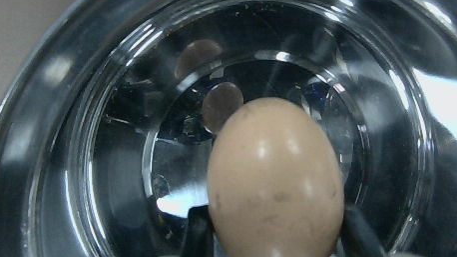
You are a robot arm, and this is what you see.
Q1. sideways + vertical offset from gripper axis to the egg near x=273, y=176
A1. 1 mm left; 26 mm up

